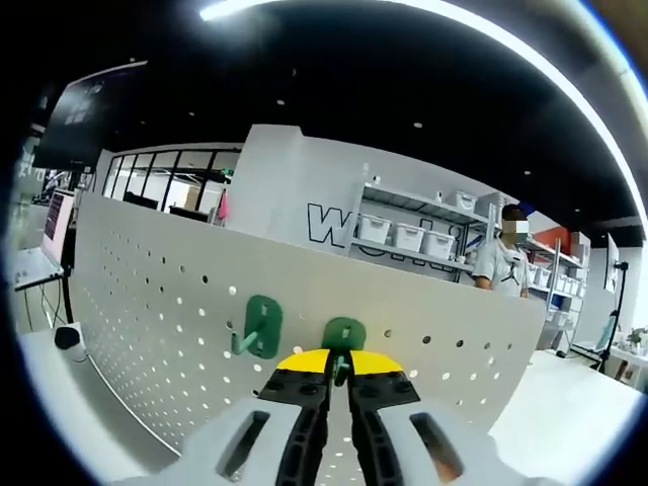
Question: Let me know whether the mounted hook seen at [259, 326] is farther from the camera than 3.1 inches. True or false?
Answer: True

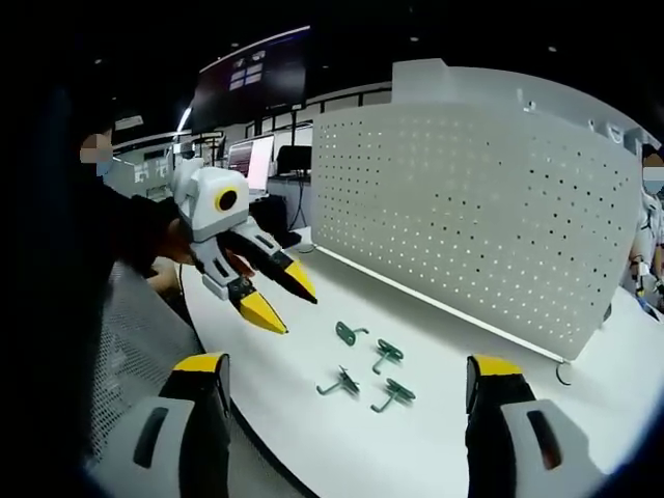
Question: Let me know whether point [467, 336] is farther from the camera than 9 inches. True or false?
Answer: True

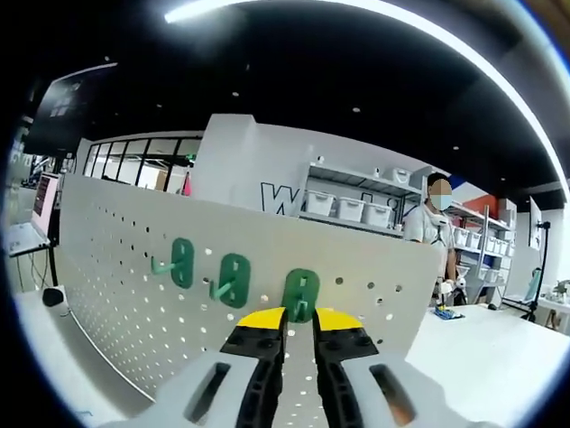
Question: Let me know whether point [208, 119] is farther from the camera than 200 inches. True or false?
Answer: False

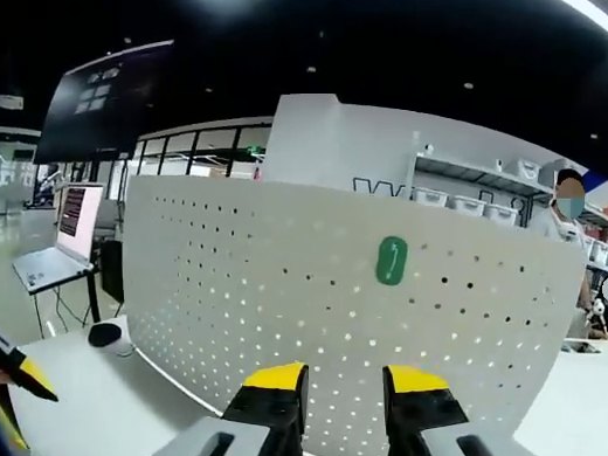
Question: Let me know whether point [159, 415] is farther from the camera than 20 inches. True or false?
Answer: False

